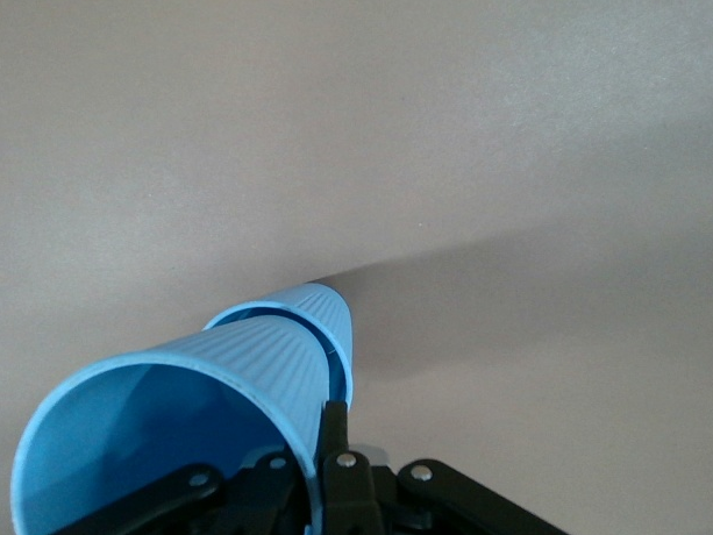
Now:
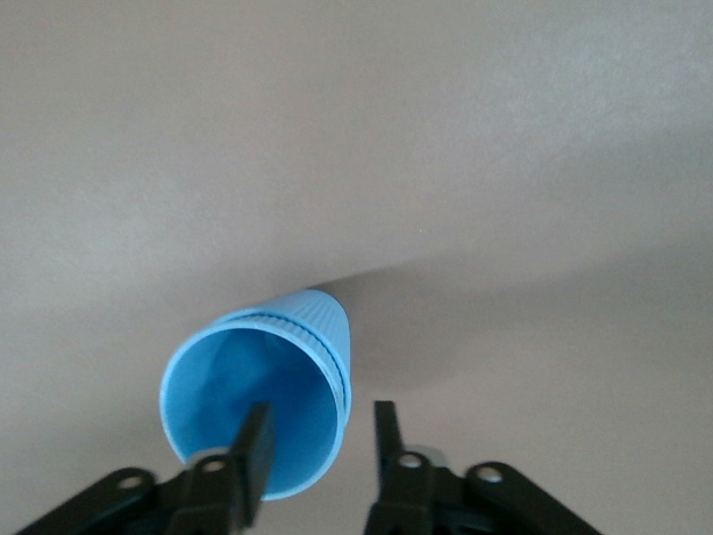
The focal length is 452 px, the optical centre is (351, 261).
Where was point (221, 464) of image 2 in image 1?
on the gripper
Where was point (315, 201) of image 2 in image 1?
[316, 197]
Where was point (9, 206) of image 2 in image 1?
[17, 205]
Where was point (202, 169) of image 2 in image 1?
[205, 166]
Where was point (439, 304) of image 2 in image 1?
[439, 296]
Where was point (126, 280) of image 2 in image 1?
[132, 277]
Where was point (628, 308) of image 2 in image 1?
[626, 299]
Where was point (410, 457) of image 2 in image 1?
on the gripper
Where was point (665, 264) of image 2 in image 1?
[662, 255]
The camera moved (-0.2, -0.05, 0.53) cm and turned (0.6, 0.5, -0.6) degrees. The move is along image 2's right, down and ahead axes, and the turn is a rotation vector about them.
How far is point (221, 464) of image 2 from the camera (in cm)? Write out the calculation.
In image 1: it moves with the camera, so can't triangulate
Estimated depth ~ 11.7 cm
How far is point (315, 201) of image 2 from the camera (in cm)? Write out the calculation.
In image 1: (316, 197)
Lens distortion: small
With the camera's turn undone = (316, 197) rotated by (-0.6, -0.5, 0.6) degrees = (313, 201)
Parallax in x = 313 - 315 = -2 px, too small to triangulate
Estimated depth ~ 29.9 cm
